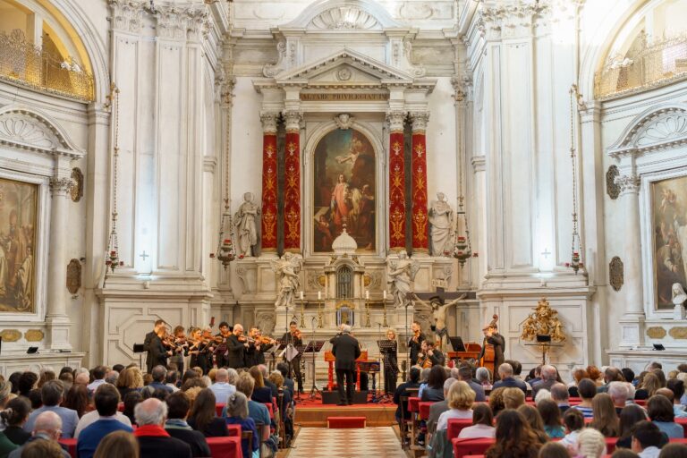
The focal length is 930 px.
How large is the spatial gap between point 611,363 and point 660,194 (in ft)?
12.8

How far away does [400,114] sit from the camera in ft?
90.2

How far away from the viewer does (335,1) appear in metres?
28.0

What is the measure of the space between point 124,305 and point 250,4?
37.5 ft

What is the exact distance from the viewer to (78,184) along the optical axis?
21516mm

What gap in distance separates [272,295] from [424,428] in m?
14.2

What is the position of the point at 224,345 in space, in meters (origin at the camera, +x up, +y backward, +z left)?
(-2.25, -17.98, 2.29)

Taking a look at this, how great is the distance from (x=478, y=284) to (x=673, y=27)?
9475 mm

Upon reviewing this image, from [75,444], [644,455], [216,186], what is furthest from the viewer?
[216,186]

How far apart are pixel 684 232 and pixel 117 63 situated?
13407mm

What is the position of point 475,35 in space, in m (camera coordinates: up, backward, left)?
(5.44, -26.19, -3.70)

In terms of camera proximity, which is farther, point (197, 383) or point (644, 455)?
point (197, 383)

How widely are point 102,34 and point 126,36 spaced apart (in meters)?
0.60

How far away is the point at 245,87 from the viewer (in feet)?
92.7

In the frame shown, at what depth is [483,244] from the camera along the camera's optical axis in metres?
27.3

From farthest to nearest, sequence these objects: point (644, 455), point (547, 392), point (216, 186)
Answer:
point (216, 186)
point (547, 392)
point (644, 455)

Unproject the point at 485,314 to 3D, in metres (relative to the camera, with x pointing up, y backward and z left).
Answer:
(-2.09, -22.83, -3.47)

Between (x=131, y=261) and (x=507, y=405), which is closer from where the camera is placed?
(x=507, y=405)

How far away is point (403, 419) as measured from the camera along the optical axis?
47.5ft

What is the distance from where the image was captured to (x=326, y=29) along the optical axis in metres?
28.1

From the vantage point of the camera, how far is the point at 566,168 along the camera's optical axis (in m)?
22.2

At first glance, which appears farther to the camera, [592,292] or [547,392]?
[592,292]

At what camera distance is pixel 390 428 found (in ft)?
56.9
